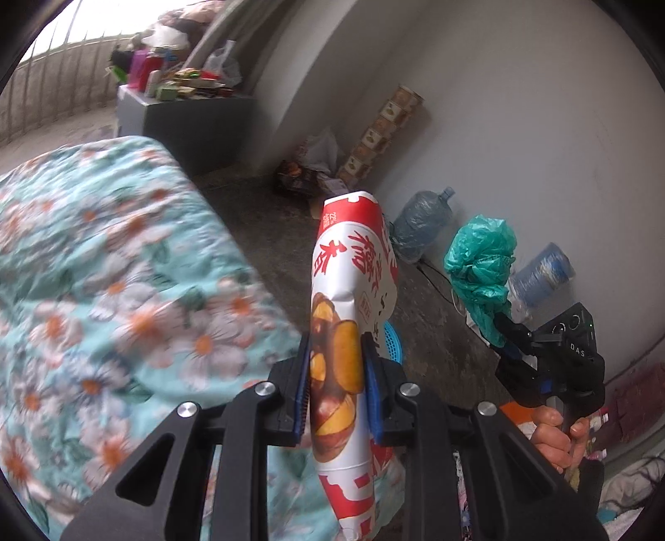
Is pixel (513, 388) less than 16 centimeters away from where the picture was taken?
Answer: No
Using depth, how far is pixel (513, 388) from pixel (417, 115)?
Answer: 1538 millimeters
